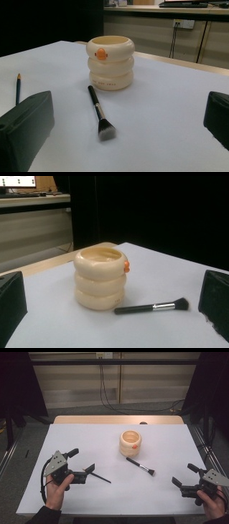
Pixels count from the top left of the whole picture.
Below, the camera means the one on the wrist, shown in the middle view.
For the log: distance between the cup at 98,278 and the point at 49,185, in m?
2.048 m.

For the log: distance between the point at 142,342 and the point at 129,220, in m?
1.065 m.

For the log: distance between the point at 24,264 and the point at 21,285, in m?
1.695 m.

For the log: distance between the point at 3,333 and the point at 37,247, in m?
1.743 m.

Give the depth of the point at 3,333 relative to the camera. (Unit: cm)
6.7 cm.

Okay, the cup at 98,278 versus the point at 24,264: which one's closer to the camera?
The cup at 98,278.

